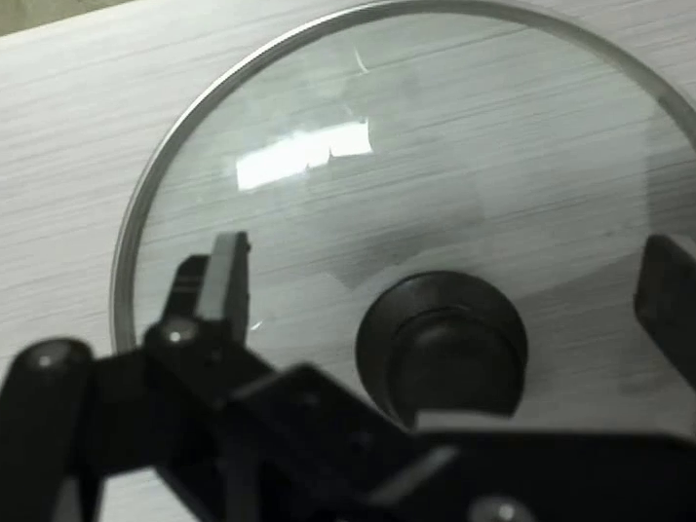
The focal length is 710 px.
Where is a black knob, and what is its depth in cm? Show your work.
Pixel: (450, 352)
Opposite edges: (355, 353), (526, 338)
Size in the image = √((526 - 355)² + (353 - 338)²) = 172 px
Real size ≈ 5.9 cm
Distance = focal length × real size / size in the image = 710 × 5.9 / 172 = 24.4 cm
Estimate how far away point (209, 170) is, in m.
0.275
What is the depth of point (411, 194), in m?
0.274
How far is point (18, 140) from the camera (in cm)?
27.6
